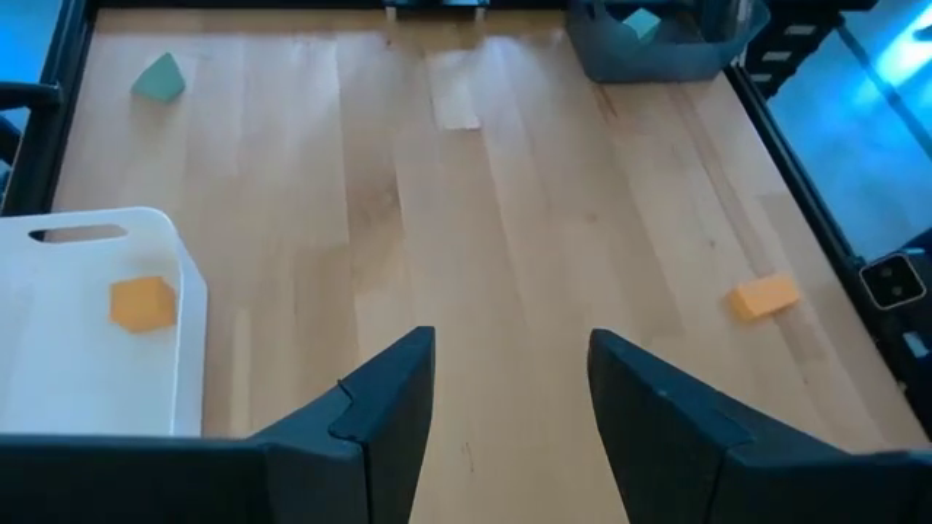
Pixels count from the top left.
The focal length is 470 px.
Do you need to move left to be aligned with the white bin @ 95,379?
yep
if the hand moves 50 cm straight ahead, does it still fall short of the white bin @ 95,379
nope
